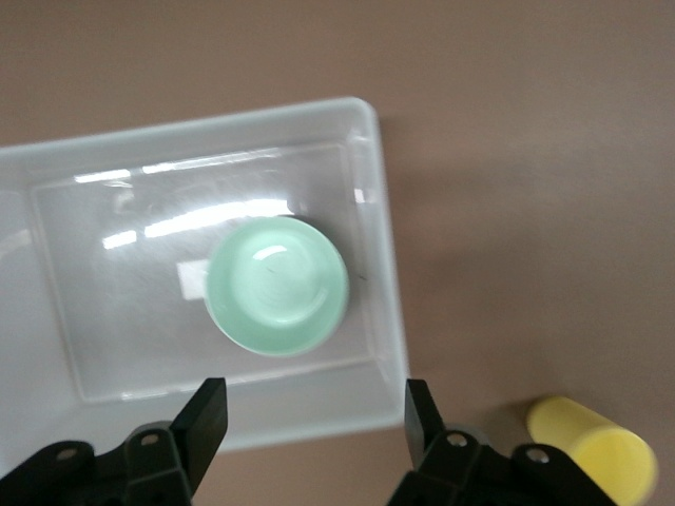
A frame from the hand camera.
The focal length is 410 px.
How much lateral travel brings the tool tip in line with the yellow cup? I'd say 10 inches to the right.
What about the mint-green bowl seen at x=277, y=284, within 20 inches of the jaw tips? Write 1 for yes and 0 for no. 1
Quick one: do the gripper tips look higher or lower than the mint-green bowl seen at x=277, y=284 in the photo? In the photo, the gripper tips appear lower than the mint-green bowl seen at x=277, y=284.
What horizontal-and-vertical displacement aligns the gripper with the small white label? You'd go 5 inches to the left and 1 inch up.
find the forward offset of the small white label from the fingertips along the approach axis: 9 inches in the pointing direction.
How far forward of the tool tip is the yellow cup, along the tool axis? Still 8 inches.
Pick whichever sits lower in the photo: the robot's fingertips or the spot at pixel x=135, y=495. In the photo, the spot at pixel x=135, y=495 appears lower than the robot's fingertips.
